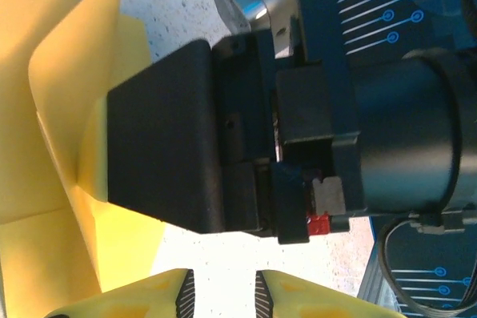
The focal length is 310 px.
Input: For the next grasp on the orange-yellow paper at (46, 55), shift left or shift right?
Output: Left.
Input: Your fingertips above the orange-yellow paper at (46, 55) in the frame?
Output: No.
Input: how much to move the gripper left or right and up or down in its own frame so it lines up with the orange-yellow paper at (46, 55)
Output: Left 7 centimetres, up 6 centimetres.
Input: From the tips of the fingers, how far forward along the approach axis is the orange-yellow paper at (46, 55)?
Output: Around 7 centimetres.
